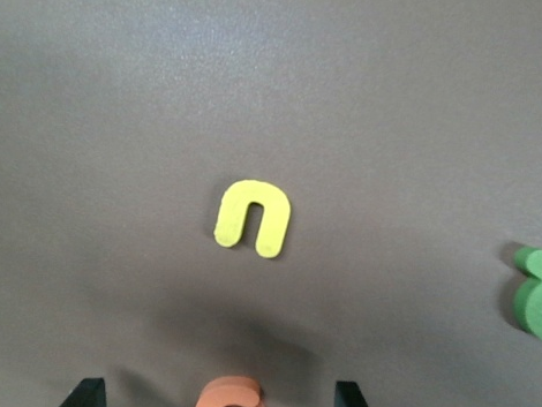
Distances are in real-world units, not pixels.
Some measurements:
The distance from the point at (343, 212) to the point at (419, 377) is 2.6 inches.
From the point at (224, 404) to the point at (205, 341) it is 0.9 inches.
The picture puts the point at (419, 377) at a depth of 6.2 inches.
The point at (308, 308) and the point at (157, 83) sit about 3.7 inches from each other.
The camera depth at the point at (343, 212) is 6.1 inches.
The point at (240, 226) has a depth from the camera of 5.8 inches.
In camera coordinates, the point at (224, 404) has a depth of 6.1 inches.
